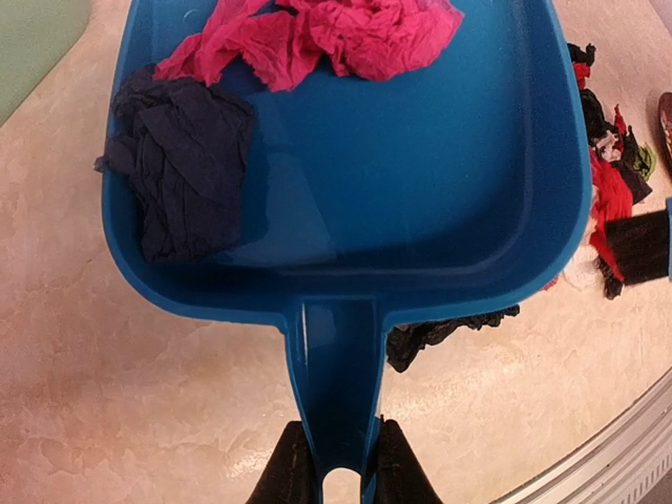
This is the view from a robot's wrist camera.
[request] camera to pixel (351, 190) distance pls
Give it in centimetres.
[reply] 9.1 centimetres
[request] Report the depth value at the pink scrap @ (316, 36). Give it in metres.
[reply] 0.077 metres
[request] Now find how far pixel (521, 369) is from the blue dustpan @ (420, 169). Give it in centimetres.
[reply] 21.4 centimetres
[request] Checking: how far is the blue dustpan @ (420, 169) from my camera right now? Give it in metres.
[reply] 0.090 metres
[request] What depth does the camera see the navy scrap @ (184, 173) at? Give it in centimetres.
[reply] 7.4 centimetres
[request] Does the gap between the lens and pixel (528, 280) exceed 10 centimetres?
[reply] No
